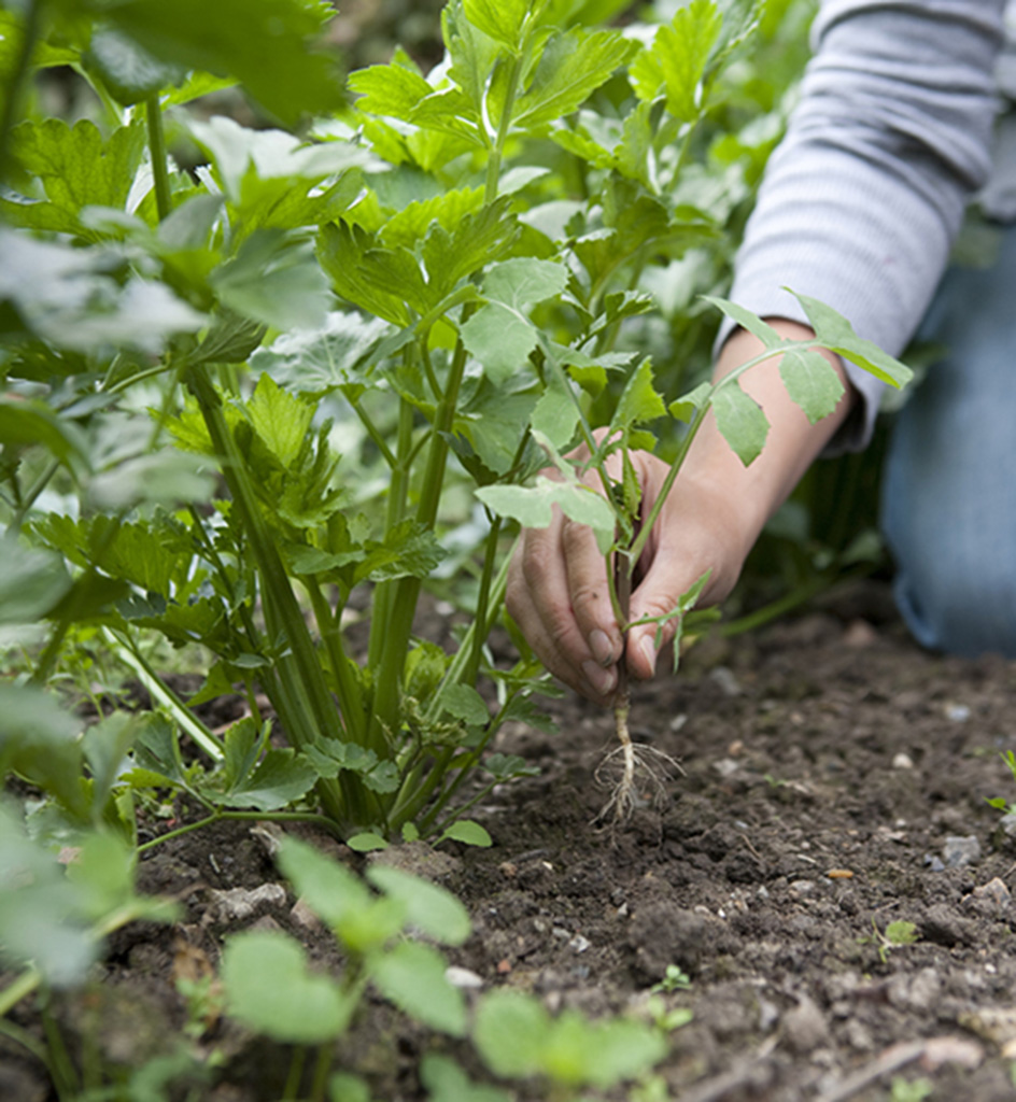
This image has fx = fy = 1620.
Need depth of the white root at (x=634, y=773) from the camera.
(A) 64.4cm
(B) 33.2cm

(A) 64.4cm

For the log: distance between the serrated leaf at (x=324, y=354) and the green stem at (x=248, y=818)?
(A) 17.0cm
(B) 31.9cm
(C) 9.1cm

(A) 17.0cm

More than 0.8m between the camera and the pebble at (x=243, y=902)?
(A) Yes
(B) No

(B) No

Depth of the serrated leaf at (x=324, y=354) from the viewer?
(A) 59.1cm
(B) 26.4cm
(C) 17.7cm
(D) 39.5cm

(A) 59.1cm

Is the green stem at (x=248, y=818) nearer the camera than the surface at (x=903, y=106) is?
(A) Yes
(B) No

(A) Yes

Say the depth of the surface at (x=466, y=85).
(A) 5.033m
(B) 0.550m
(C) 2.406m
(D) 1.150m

(B) 0.550m

